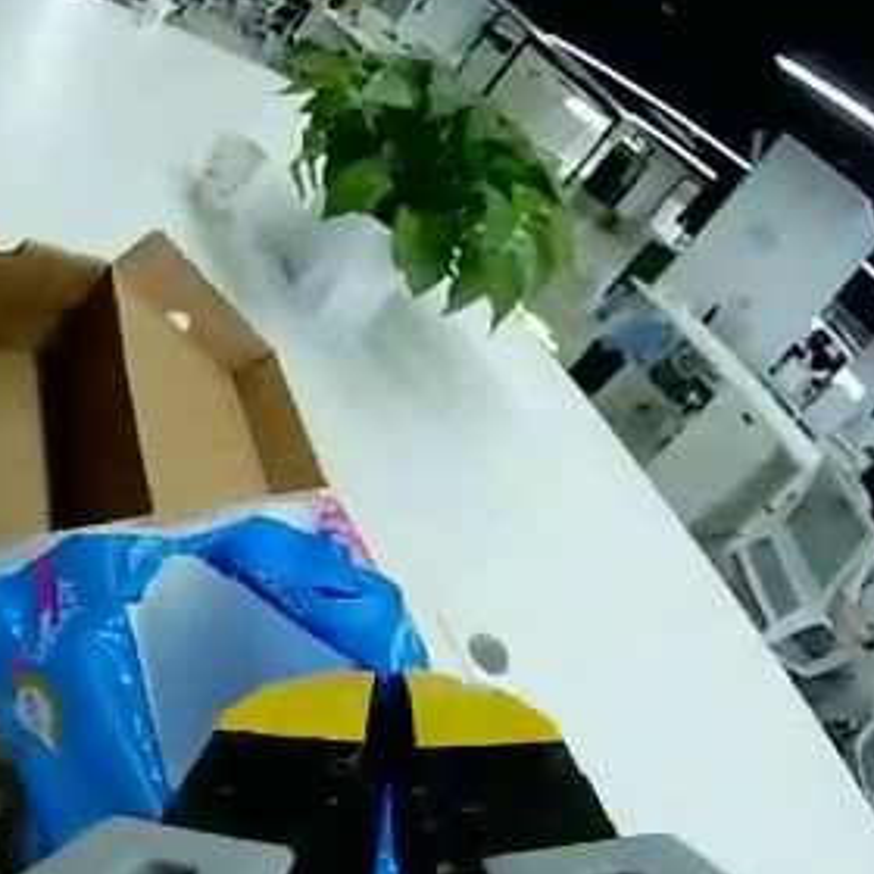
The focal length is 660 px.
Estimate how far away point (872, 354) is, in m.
5.123
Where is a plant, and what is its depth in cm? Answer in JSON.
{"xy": [407, 151], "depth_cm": 63.0}
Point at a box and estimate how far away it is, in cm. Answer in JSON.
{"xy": [82, 388], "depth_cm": 36.8}
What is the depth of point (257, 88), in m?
1.446
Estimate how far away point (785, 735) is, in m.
0.625
